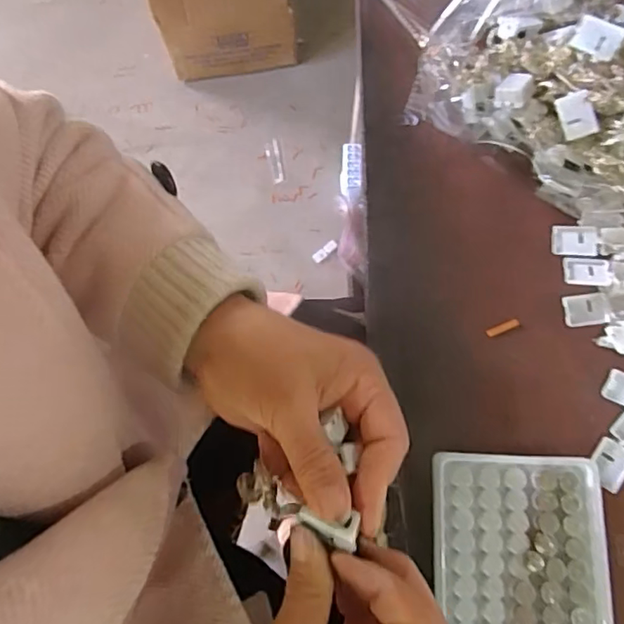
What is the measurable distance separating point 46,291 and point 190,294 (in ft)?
0.223

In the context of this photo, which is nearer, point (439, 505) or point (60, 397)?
point (60, 397)

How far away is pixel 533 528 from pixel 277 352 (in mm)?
189

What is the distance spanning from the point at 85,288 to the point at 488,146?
289 millimetres

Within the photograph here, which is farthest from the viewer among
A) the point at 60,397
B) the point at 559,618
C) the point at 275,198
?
the point at 275,198

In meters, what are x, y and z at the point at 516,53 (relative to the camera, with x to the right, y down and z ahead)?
(0.143, -0.181, 0.366)

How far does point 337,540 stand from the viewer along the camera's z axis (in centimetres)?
25.7

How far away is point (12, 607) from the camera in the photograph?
20.9 cm

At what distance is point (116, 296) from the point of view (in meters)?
0.311

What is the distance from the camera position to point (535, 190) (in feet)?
1.253

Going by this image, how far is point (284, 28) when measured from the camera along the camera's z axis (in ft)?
3.567

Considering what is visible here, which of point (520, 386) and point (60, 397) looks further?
point (520, 386)

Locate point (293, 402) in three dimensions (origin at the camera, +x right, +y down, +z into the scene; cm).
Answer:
(-0.8, 3.9, 26.0)

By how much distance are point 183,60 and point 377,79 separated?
2.895 ft

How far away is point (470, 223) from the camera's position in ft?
1.262

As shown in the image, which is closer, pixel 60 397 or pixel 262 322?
pixel 60 397

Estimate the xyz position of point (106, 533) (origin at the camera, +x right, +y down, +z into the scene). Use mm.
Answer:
(-91, 96, 259)

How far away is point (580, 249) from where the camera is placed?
0.370 metres

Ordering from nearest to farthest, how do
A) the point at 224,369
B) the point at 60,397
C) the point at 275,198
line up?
the point at 60,397 → the point at 224,369 → the point at 275,198

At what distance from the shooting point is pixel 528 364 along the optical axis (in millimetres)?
369

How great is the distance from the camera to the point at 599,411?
356 mm

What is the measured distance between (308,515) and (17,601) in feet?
0.376

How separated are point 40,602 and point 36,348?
96 millimetres
